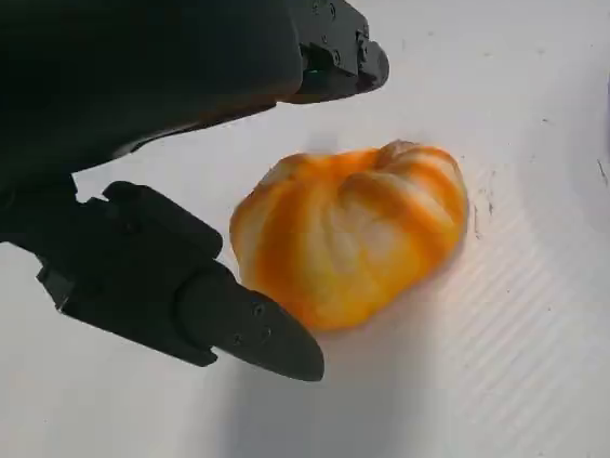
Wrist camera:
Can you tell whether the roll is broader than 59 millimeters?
Yes
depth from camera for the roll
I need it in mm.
Roughly 165 millimeters
